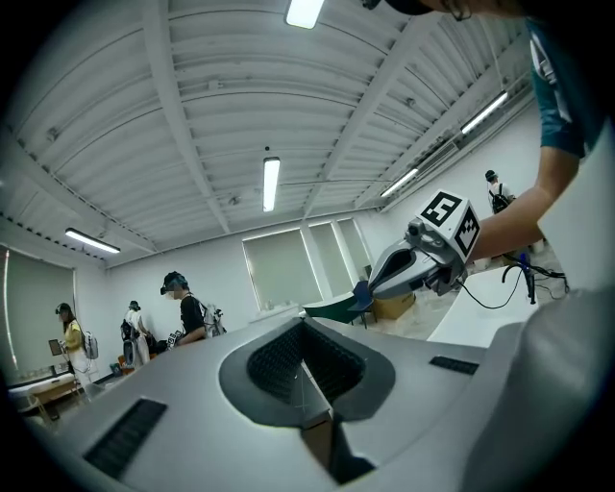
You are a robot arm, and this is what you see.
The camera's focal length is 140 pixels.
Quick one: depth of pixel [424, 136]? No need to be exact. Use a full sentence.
The camera is separated from pixel [424, 136] by 2.1 meters.
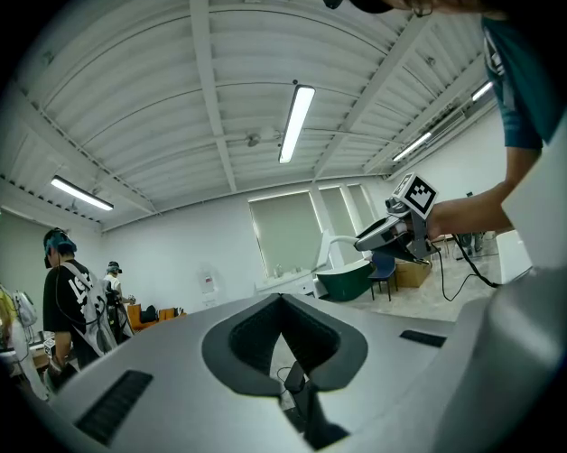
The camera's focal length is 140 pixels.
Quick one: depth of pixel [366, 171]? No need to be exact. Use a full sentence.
The camera is separated from pixel [366, 171] by 3.8 meters.
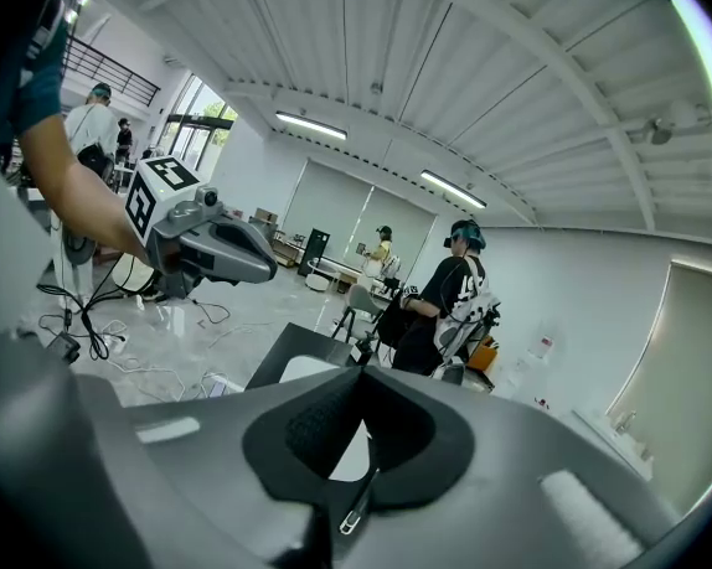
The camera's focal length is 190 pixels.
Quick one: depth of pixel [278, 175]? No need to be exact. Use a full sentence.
The camera is separated from pixel [278, 175] by 4.4 meters.
